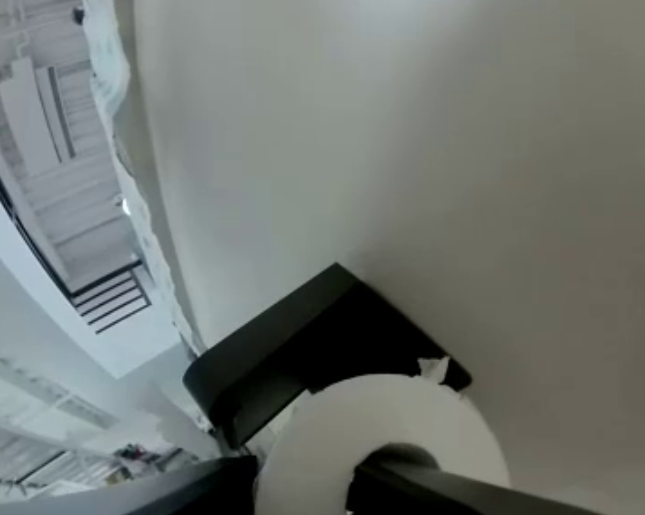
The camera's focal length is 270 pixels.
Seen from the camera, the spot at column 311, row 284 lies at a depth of 13.8 cm.
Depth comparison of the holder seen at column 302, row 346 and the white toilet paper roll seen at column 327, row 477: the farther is the holder.
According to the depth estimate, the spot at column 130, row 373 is 219.9 cm from the camera.
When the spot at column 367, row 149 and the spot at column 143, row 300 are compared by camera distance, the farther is the spot at column 143, row 300.
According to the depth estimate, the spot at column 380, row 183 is 12.2 cm from the camera.
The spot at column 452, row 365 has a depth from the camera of 12.2 cm.
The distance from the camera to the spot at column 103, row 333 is 239.3 cm.
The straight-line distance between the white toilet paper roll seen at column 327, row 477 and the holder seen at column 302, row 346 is 5.7 cm.
